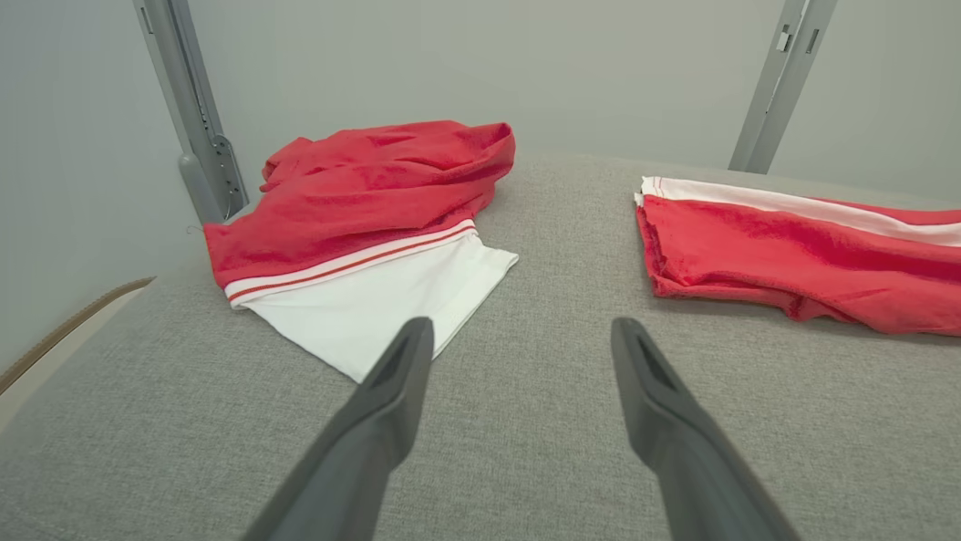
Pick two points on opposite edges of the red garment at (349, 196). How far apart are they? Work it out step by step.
Actual size ≈ 22.6 cm
Endpoints: (206, 239), (514, 149)
Apparent size = √((514 - 206)² + (239 - 149)²) = 321 px
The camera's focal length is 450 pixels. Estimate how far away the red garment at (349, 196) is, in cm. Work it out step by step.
Distance from the camera = focal length · actual size / apparent size = 450 · 22.6 / 321 = 31.7 cm
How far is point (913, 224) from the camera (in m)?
0.332
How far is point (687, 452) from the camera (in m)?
0.071
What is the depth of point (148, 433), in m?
0.210
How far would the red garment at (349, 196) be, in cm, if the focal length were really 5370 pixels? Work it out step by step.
Distance from the camera = focal length · actual size / apparent size = 5370 · 22.6 / 321 = 378.1 cm
